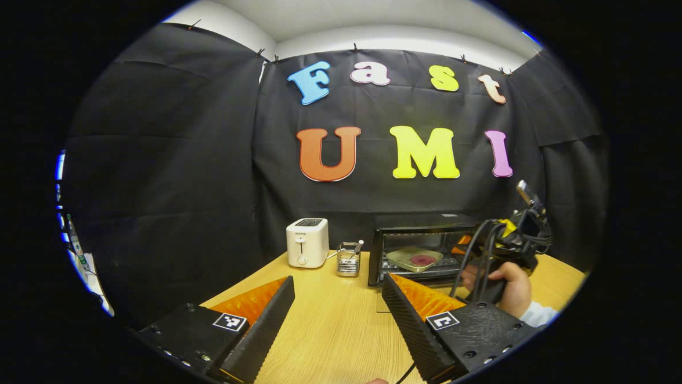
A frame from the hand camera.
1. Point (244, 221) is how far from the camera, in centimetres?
Its depth is about 79.5 centimetres.
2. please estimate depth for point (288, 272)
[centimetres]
52.8 centimetres from the camera.
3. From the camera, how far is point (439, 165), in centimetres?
Depth: 79.7 centimetres.
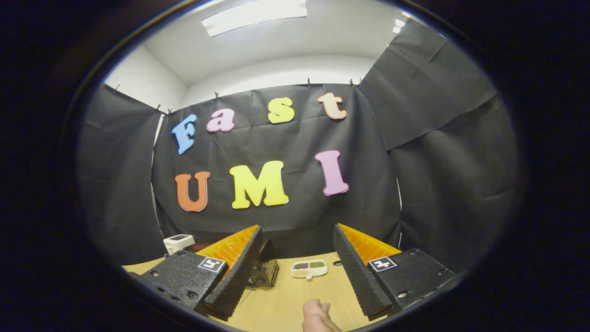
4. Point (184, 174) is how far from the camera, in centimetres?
Its depth is about 82.8 centimetres.
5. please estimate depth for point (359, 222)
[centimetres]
79.0 centimetres from the camera.
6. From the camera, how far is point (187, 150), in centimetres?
Depth: 87.6 centimetres.
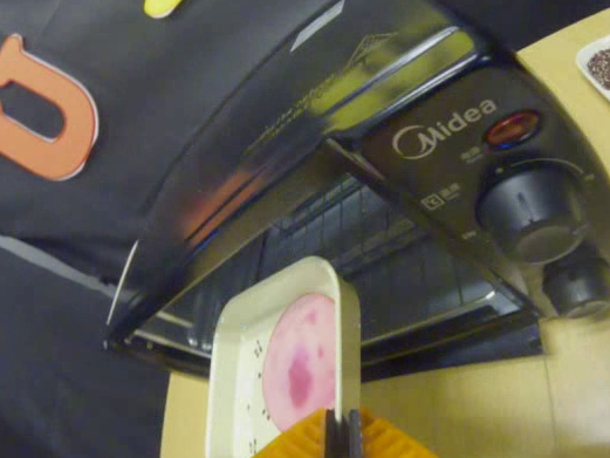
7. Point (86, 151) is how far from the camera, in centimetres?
Its depth is about 58.3 centimetres.
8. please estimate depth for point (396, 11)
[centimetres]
13.3 centimetres from the camera.
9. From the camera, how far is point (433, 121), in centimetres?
Depth: 9.4 centimetres.
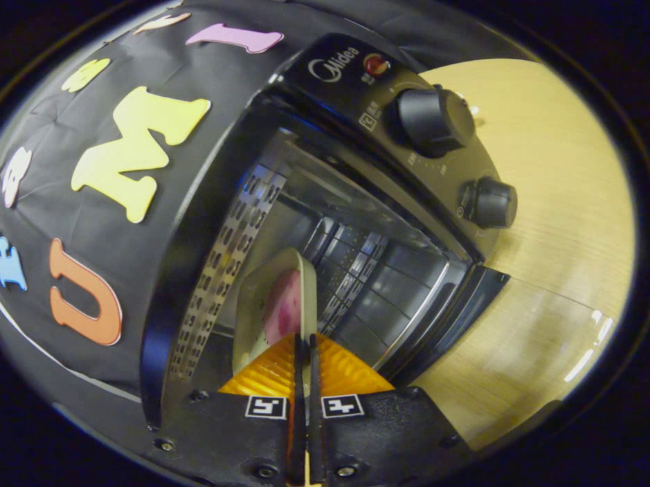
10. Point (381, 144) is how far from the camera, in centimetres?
Its depth is about 7.1 centimetres.
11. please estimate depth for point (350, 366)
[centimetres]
9.6 centimetres from the camera.
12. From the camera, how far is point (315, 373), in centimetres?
Depth: 8.9 centimetres.
